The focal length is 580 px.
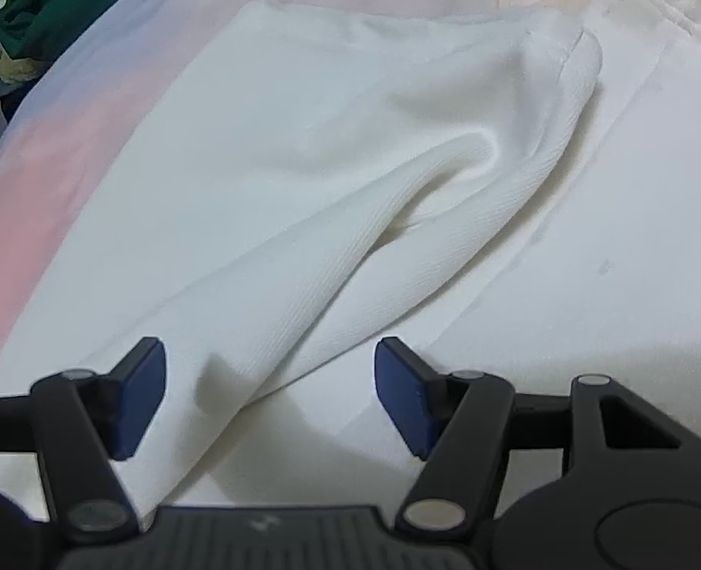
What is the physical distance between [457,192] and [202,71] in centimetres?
23.2

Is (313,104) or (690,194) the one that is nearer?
(690,194)

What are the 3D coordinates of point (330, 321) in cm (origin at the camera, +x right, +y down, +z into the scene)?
(-0.7, 1.4, 21.7)

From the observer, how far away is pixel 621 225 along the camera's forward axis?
193 millimetres

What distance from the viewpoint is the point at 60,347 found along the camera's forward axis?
29.5cm

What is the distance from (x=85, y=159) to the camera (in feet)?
1.264

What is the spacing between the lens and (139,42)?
433mm

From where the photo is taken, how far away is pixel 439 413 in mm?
102

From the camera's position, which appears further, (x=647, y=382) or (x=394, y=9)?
(x=394, y=9)

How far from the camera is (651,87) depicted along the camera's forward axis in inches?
8.37

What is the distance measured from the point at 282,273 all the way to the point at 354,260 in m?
0.028

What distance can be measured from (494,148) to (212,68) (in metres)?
0.223

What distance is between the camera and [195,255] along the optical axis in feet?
0.941

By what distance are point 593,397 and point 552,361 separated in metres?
0.099

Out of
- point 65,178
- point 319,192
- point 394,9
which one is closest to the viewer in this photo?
point 319,192

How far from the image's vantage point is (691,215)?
0.181 m

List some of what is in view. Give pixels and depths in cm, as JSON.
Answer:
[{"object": "white knit garment", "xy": [414, 167], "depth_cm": 22.8}]

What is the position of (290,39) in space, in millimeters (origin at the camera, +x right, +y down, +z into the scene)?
(-36, -156, 343)
